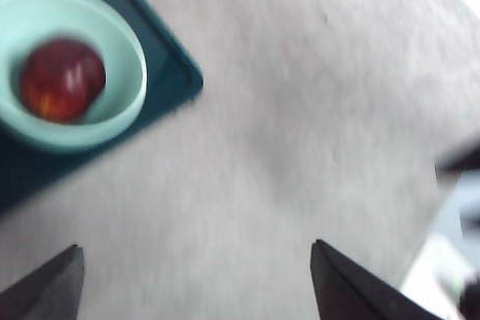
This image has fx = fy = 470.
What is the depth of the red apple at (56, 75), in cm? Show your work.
Real span ≈ 5.5 cm
Edge pixels: (29, 54), (91, 102)
Span in the image = √((91 − 29)² + (102 − 54)²) = 78 px
Depth = focal length × real span ÷ span in the image = 470 × 5.5 ÷ 78 = 33.1 cm
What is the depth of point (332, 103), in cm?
52.6
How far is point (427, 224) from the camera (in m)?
0.51
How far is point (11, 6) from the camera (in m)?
0.34
